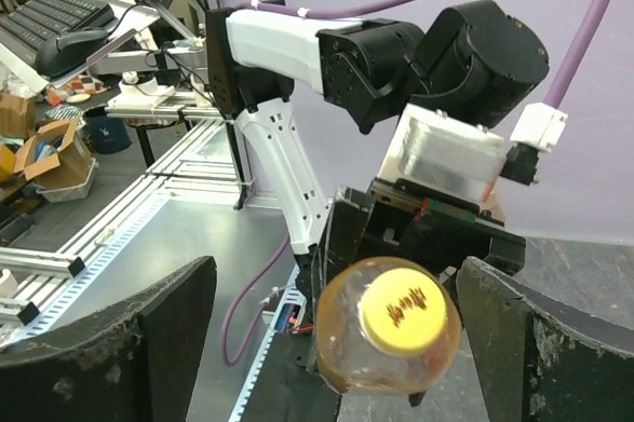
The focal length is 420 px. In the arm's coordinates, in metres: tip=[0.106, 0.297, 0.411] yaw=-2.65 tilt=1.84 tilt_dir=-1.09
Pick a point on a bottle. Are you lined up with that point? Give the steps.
Bottle: at (388, 323)
Where the gripper would land if it went straight down: (340, 357)
Error right in the image ≈ 0.018 m
Error up in the image ≈ -0.013 m, after correcting for the viewing angle (in raw pixels, the point is above the landing spot)
Image right, in the arm's axes = (cos(yaw), sin(yaw)) = (cos(-2.65), sin(-2.65)) = (-0.882, -0.472)
Image up, in the arm's axes = (-sin(yaw), cos(yaw)) = (0.472, -0.882)
Move = error right * image right + error up * image up = 0.018 * (-0.882, -0.472) + (-0.013) * (0.472, -0.882) = (-0.022, 0.003) m
Target = tip + move = (0.106, 0.297) + (-0.022, 0.003) = (0.084, 0.300) m
Length of the move = sqrt((-0.022)^2 + 0.003^2) = 0.022 m
Lined up (within 0.02 m)? 0.022 >= 0.02, so no
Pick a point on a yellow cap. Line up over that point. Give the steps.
Yellow cap: at (402, 303)
Where the gripper would land if it went straight down: (340, 357)
Error right in the image ≈ 0.024 m
Error up in the image ≈ -0.007 m, after correcting for the viewing angle (in raw pixels, the point is above the landing spot)
Image right, in the arm's axes = (cos(yaw), sin(yaw)) = (cos(-2.65), sin(-2.65)) = (-0.882, -0.472)
Image up, in the arm's axes = (-sin(yaw), cos(yaw)) = (0.472, -0.882)
Move = error right * image right + error up * image up = 0.024 * (-0.882, -0.472) + (-0.007) * (0.472, -0.882) = (-0.024, -0.005) m
Target = tip + move = (0.106, 0.297) + (-0.024, -0.005) = (0.082, 0.292) m
Length of the move = sqrt((-0.024)^2 + (-0.005)^2) = 0.025 m
Lined up before moving (within 0.02 m)? 0.025 >= 0.02, so no
